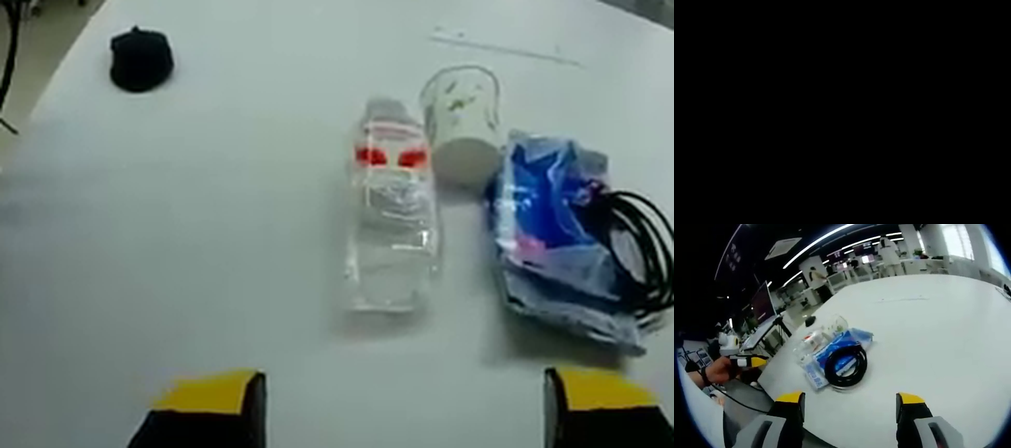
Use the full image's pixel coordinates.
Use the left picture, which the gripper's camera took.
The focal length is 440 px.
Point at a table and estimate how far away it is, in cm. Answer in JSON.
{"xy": [206, 226], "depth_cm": 25.9}
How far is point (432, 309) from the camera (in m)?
0.258
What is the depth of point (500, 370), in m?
0.237
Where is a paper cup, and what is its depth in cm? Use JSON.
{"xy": [461, 123], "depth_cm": 32.5}
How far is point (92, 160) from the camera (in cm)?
26.8
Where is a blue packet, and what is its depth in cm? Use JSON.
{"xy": [557, 241], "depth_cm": 28.8}
